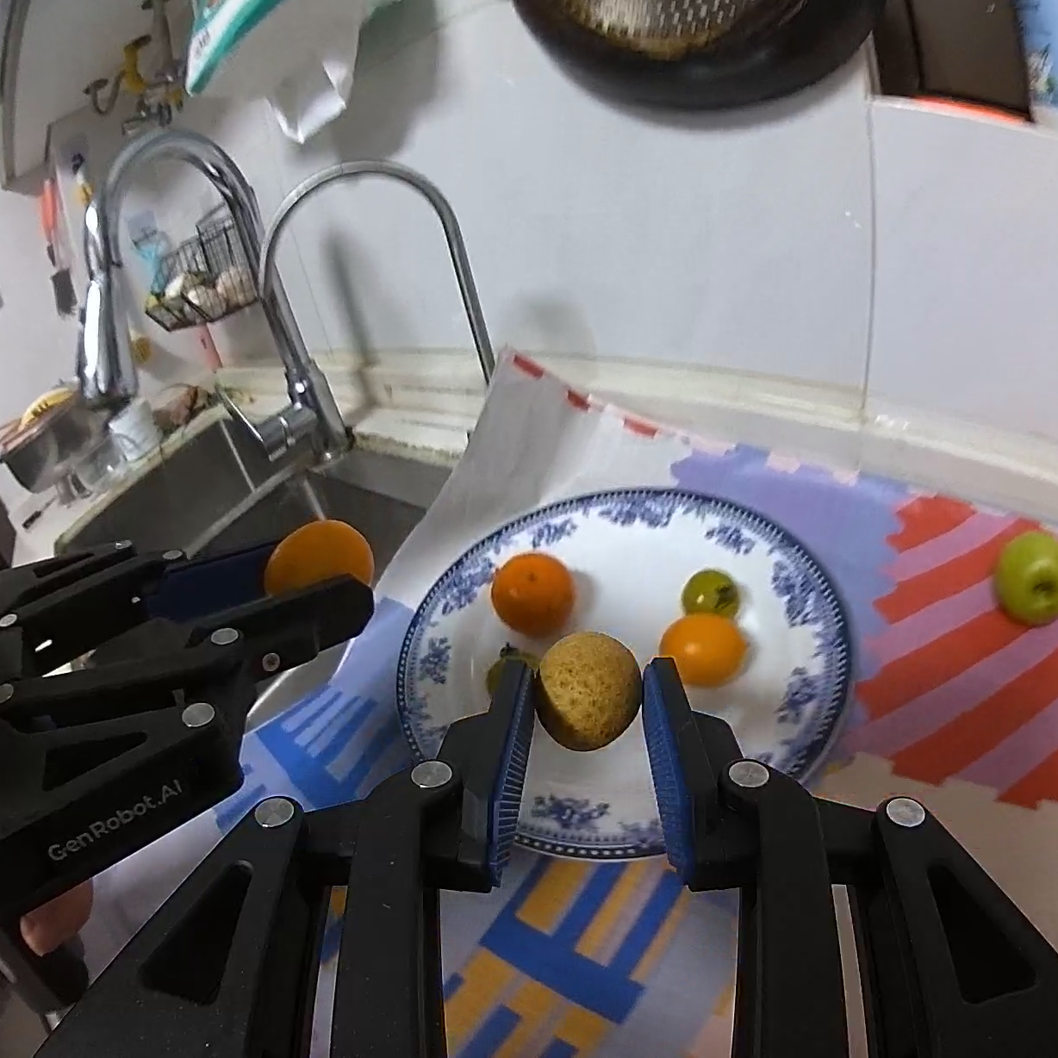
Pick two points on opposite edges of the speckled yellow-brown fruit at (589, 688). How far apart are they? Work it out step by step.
True size ≈ 2.8 cm
Edge pixels: (579, 751), (598, 633)
Apparent size = sqrt((598 - 579)^2 + (751 - 633)^2) = 120 px
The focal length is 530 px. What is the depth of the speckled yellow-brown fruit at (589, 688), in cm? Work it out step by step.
Distance = focal length * true size / apparent size = 530 * 2.8 / 120 = 12.4 cm
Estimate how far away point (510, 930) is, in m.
0.155
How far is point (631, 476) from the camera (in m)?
0.362
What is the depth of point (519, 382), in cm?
33.0
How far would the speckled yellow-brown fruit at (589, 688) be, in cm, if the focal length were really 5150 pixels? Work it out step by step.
Distance = focal length * true size / apparent size = 5150 * 2.8 / 120 = 120.2 cm
